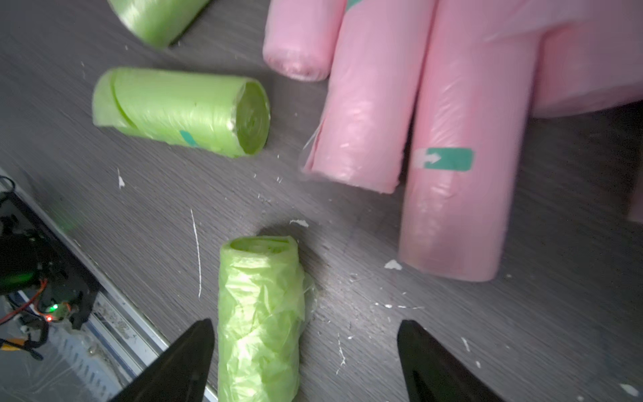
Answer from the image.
what sideways move puts the gripper in line with the crinkled green roll at column 258, row 313? Answer in a sentence.

The lateral shift required before the jaws line up with the crinkled green roll at column 258, row 313 is 3.3 cm to the left.

How far in front of the end effector tip, along its axis, is the crinkled green roll at column 258, row 313? Answer in a sentence.

The approach-axis offset between the TCP and the crinkled green roll at column 258, row 313 is 3.5 cm.

